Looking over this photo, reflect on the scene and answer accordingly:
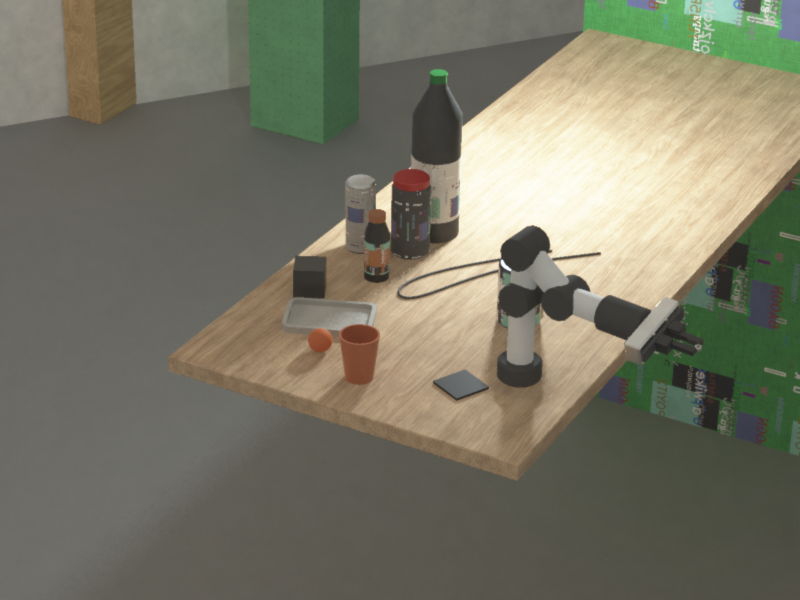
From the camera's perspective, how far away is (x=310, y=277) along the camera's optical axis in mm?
3705

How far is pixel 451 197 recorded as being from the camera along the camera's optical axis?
12.708 feet

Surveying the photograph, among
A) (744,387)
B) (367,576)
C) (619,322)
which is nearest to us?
(619,322)

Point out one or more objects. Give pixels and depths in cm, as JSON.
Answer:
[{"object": "can", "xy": [358, 210], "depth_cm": 382.1}, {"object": "jar", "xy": [410, 214], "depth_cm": 380.2}]

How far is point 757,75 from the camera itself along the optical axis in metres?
4.59

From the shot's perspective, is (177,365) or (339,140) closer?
(177,365)

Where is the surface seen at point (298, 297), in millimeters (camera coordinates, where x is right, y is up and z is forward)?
(-172, 4, 3701)

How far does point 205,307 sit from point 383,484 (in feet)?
2.99

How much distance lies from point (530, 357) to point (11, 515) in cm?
169.6

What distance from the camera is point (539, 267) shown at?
337.8cm

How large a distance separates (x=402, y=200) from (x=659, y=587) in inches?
47.90

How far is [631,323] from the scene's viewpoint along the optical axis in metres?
3.31

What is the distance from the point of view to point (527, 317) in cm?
343.4

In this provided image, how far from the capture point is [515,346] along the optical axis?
346.1 cm

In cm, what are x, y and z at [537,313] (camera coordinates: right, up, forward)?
(22.8, -2.2, 363.7)

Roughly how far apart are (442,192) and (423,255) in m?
0.12

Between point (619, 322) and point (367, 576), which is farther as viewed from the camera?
point (367, 576)

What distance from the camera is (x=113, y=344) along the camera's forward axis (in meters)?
5.40
